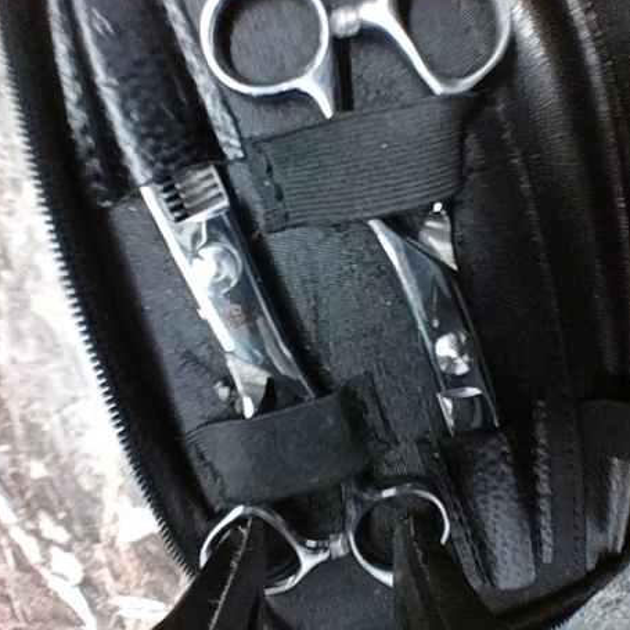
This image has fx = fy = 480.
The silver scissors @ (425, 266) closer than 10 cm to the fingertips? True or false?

true

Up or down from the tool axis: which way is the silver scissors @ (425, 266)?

up

